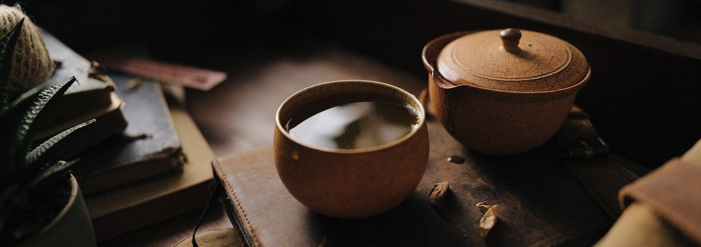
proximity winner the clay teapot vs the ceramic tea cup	ceramic tea cup
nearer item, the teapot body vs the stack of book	teapot body
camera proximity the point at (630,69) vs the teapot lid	teapot lid
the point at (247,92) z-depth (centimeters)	55
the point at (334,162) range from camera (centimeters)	28
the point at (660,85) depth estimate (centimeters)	38
